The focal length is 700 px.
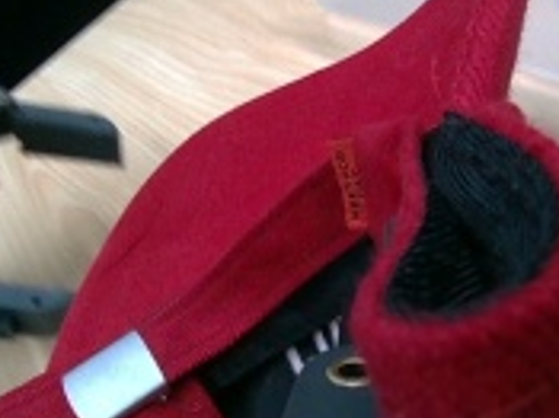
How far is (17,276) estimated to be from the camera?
0.393m

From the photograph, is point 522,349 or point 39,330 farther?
point 39,330

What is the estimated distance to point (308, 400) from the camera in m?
0.076

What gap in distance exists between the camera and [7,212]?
0.444 metres

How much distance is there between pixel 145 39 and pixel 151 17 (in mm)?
28

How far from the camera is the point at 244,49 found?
42.6cm

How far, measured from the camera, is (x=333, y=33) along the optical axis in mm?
383

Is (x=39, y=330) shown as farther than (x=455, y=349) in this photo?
Yes

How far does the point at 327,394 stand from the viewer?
0.076 metres

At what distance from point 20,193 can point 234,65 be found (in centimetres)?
15.1

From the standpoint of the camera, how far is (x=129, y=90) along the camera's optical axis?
0.469m

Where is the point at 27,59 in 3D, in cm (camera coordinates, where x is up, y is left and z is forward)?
(16.2, 26.7, 82.3)

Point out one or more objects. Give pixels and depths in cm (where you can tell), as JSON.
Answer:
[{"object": "silver tag", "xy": [116, 381]}, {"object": "cap", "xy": [499, 336], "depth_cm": 4.4}]

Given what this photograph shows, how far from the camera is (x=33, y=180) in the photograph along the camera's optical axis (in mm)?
455

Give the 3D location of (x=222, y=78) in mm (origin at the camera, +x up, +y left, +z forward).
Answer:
(75, 31, 417)

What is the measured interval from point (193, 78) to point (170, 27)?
82 mm

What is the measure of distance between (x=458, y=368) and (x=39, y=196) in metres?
0.418
